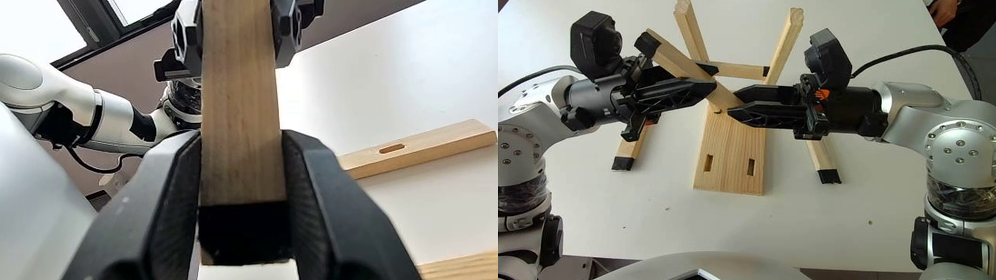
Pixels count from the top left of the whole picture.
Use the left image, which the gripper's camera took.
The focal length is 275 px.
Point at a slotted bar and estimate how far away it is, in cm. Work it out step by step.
Location: (416, 144)
Edge pixels: (414, 134), (422, 162)
Apparent span = sqrt((422 - 414)^2 + (162 - 134)^2) = 29 px
Real span: about 3.9 cm
Distance = focal length * real span / apparent span = 275 * 3.9 / 29 = 37.0 cm
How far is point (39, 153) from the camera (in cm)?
27.4
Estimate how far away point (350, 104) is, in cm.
50.8
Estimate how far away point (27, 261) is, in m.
0.213
